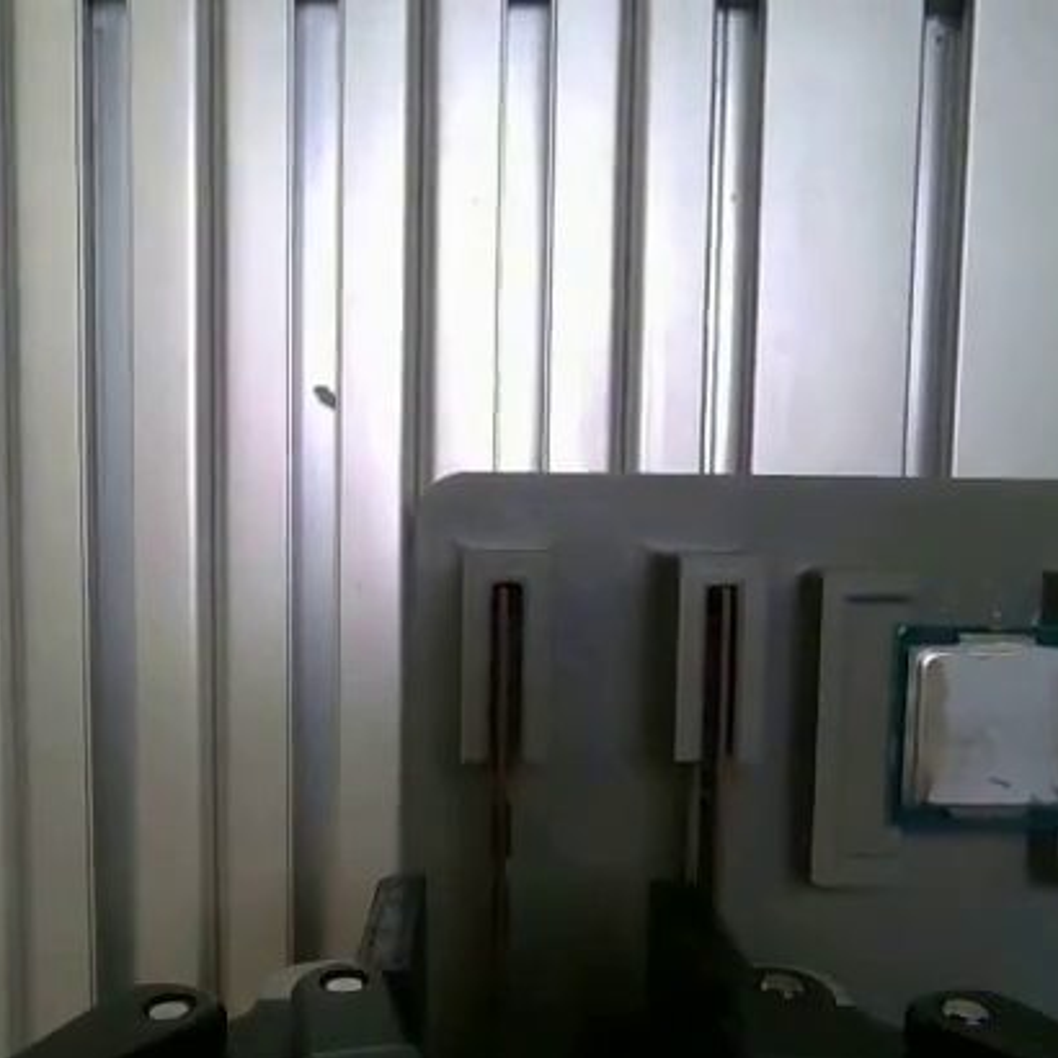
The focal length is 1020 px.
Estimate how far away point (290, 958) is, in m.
0.206
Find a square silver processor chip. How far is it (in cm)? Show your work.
Location: (994, 703)
Edges: (987, 813), (999, 635)
Apparent size = sqrt((999 - 987)^2 + (813 - 635)^2) = 178 px
True size ≈ 3.3 cm
Depth = focal length * true size / apparent size = 1020 * 3.3 / 178 = 18.9 cm
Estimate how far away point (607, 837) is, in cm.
19.5
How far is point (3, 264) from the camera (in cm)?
19.5
